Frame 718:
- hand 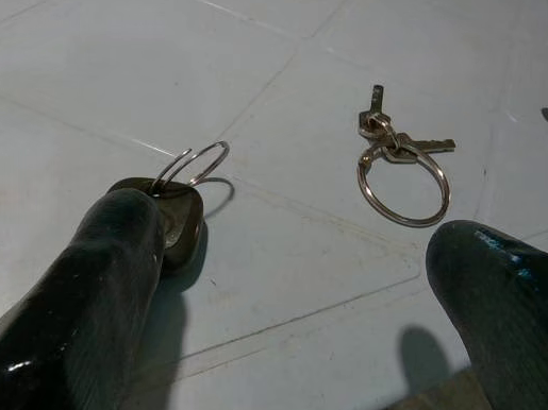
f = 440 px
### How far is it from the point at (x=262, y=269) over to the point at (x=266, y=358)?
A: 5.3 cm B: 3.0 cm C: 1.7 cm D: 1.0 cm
B: 3.0 cm

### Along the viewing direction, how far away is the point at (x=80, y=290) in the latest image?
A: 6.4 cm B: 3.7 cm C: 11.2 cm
A: 6.4 cm

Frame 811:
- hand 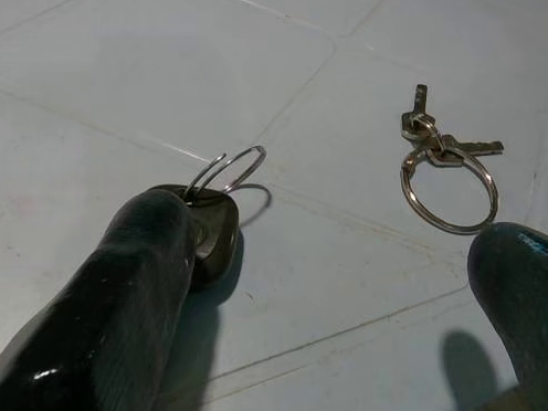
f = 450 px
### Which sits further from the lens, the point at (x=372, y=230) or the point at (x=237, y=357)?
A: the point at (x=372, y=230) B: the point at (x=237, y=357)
A: the point at (x=372, y=230)

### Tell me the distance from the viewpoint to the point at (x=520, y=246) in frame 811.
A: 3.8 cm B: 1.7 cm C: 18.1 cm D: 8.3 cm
D: 8.3 cm

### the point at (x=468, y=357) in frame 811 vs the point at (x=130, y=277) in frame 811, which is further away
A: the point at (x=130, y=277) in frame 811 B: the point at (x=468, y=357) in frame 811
B: the point at (x=468, y=357) in frame 811

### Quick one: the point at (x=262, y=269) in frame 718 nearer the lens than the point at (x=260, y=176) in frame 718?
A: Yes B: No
A: Yes

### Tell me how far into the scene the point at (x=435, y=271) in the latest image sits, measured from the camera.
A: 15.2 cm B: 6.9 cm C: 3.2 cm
A: 15.2 cm

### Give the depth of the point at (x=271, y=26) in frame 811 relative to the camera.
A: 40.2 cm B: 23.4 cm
B: 23.4 cm

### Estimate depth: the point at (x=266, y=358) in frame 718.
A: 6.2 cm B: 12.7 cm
B: 12.7 cm

